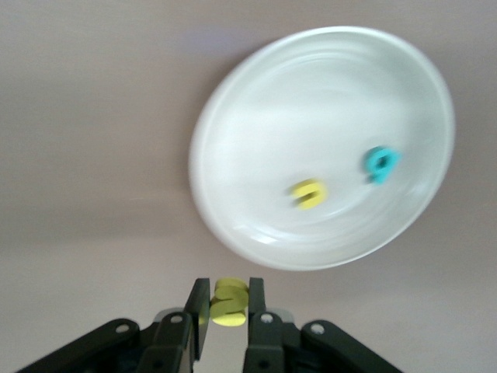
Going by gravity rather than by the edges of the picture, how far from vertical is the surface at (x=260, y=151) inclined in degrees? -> 86 deg.
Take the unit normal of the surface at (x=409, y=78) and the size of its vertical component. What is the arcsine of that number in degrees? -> 51 deg.
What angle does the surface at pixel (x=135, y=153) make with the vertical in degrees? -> 90 deg.
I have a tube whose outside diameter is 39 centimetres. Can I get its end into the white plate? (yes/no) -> No.
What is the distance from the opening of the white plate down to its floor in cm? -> 2 centimetres.
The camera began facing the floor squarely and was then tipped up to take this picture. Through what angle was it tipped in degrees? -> 27 deg.
